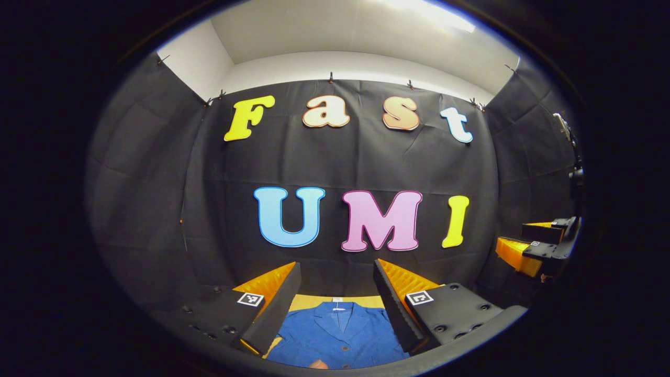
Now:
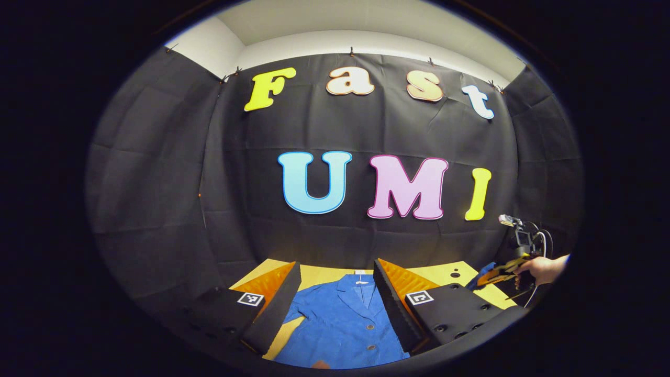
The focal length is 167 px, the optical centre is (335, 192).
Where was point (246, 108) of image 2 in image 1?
[225, 137]
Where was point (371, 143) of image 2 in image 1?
[345, 178]
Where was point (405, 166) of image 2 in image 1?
[378, 201]
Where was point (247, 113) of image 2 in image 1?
[227, 143]
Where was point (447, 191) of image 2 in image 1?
[422, 222]
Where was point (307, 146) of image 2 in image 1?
[282, 181]
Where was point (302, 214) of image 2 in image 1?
[278, 247]
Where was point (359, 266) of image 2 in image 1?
[336, 293]
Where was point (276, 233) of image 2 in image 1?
[254, 263]
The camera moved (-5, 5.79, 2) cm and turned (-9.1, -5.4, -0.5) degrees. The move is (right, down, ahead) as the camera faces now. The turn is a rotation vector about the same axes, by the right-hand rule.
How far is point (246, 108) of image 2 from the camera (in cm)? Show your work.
Same point in image 1: (225, 137)
Lens distortion: too large to triangulate
Depth by eye ≈ 77.5 cm
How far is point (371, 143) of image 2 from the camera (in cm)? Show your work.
Same point in image 1: (345, 178)
Lens distortion: too large to triangulate
Depth by eye ≈ 71.4 cm
